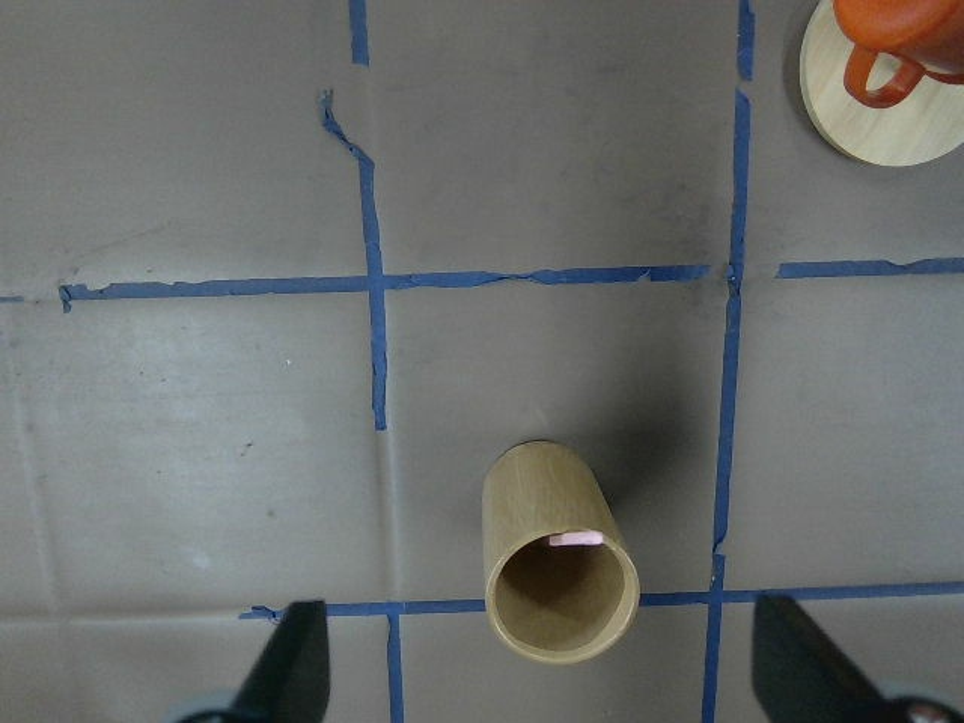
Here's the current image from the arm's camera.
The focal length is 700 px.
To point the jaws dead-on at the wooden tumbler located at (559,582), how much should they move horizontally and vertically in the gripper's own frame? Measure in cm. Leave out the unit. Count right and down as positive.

(+3.4, +10.7)

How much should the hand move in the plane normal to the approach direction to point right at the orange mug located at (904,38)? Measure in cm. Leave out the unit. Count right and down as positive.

(+16.2, -18.1)

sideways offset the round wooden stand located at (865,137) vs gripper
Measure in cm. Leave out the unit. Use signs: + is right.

+22.3

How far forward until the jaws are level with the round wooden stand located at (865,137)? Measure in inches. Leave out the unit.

11.2

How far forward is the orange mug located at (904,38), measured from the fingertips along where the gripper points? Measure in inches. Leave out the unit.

5.7

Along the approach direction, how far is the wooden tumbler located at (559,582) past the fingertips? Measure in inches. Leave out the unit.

10.7

